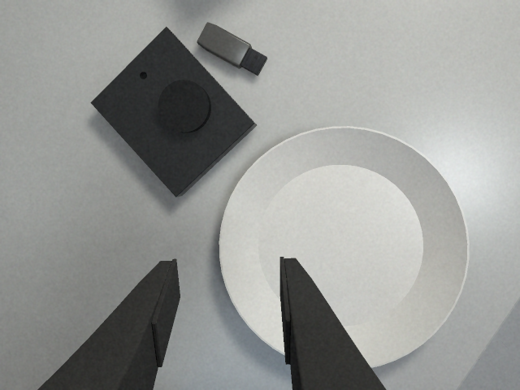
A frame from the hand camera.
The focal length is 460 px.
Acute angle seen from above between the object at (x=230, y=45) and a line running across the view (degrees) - 30 deg
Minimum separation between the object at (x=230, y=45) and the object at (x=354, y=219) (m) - 0.04 m
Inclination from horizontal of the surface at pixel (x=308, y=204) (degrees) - 0 deg
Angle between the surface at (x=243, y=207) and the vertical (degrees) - 57 deg
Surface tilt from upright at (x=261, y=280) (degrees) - 59 deg
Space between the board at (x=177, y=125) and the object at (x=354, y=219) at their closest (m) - 0.02 m
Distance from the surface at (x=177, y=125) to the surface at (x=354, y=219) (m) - 0.12 m
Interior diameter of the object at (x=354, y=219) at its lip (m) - 0.14 m
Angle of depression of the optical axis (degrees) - 83 deg
